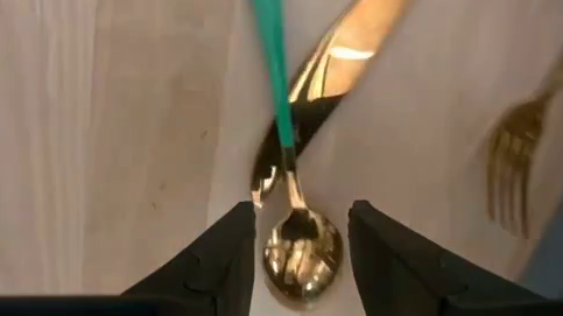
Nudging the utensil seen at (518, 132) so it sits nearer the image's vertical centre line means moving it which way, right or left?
left
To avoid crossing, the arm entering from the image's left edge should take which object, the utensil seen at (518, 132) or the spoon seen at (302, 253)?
the spoon
